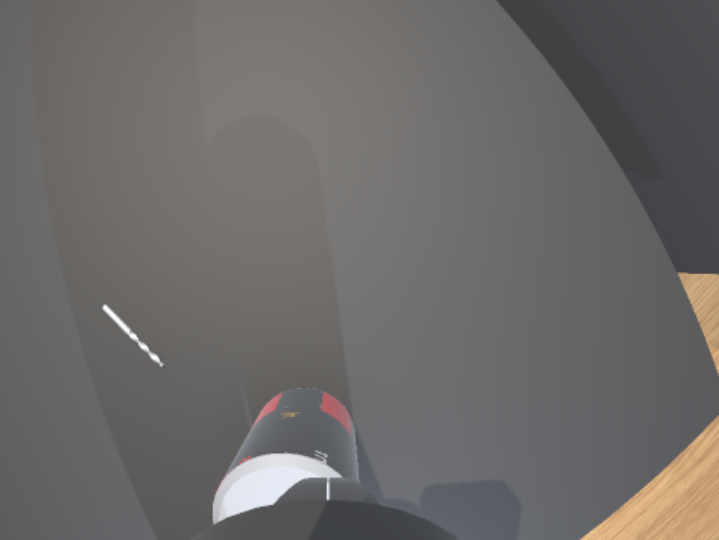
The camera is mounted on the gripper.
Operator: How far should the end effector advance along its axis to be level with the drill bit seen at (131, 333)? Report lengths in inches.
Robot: roughly 6.9 inches
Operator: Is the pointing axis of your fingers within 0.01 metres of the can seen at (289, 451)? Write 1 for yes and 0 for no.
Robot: 0
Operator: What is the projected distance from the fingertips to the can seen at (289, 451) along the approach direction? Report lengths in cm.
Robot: roughly 5.9 centimetres
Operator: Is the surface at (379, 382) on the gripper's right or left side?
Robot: right
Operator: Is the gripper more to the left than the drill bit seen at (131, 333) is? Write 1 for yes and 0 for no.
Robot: 0
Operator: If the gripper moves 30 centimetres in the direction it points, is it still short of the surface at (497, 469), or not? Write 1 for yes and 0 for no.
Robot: 0
